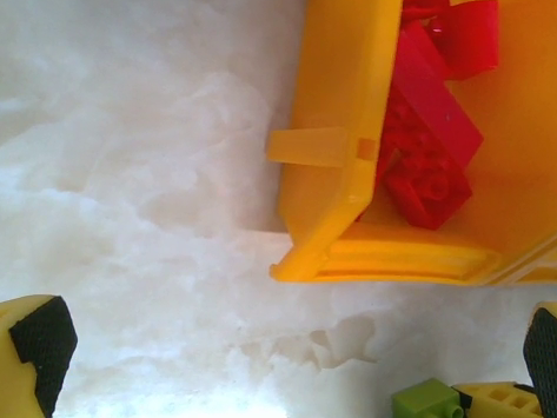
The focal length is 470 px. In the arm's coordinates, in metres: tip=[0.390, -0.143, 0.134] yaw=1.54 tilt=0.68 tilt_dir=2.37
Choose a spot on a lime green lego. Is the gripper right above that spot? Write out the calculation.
Lime green lego: at (428, 405)
Where the gripper would land: (163, 238)
Error right in the picture ≈ 0.133 m
Error up in the picture ≈ -0.094 m
Picture right, in the arm's axes = (cos(yaw), sin(yaw)) = (cos(1.54), sin(1.54)) = (0.031, 1.000)
Picture up, in the arm's axes = (-sin(yaw), cos(yaw)) = (-1.000, 0.031)
Move = error right × picture right + error up × picture up = 0.133 × (0.031, 1.000) + (-0.094) × (-1.000, 0.031) = (0.098, 0.130) m
New position = tip + move = (0.390, -0.143) + (0.098, 0.130) = (0.488, -0.013) m
Length of the move = √(0.098² + 0.130²) = 0.163 m
Lined up (within 0.02 m)? 0.163 ≥ 0.02, so no
